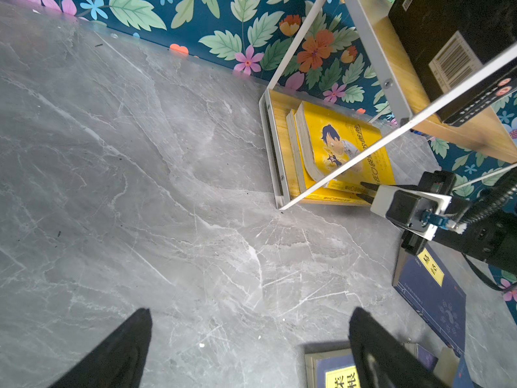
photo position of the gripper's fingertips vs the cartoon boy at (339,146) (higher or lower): lower
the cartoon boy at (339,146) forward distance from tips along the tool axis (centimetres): 30
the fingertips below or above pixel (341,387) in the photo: above
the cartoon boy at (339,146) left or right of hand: right
